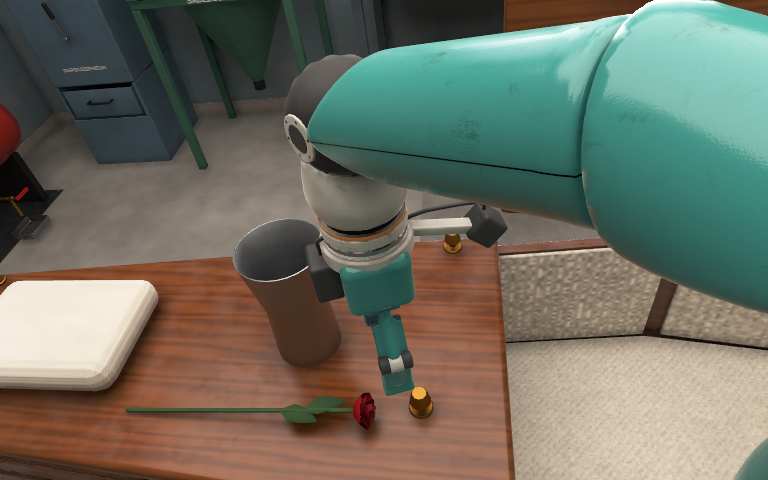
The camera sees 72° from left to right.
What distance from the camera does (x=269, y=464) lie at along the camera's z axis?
0.690m

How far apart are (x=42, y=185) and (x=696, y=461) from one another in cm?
316.2

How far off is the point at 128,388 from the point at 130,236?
1.835 m

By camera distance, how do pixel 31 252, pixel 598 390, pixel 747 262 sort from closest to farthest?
pixel 747 262 < pixel 598 390 < pixel 31 252

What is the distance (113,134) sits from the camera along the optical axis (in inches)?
110.84

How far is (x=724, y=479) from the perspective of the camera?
0.880 meters

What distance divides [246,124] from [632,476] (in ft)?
8.986

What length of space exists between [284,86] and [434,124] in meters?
3.057

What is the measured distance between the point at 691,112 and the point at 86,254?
8.754 feet

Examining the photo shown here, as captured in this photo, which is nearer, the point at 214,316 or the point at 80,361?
the point at 80,361

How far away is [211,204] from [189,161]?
462 millimetres

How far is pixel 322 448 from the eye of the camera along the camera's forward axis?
69.8 centimetres

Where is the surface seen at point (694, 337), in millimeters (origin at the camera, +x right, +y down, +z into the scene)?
(630, 198, 1077)

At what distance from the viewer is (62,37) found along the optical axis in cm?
246.5

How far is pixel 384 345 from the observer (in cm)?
41.4

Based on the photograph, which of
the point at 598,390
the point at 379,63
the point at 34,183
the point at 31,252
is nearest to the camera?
the point at 379,63

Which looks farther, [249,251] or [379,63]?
[249,251]

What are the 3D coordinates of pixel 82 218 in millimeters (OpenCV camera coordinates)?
(-1477, -105, 2601)

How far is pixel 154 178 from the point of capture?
279.0 cm

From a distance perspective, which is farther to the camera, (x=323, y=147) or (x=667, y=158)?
(x=323, y=147)

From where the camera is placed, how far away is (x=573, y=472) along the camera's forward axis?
36.12 inches

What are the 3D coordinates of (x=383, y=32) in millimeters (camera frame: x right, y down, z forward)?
(-3, -1077, 2756)

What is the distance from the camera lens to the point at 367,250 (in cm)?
36.0
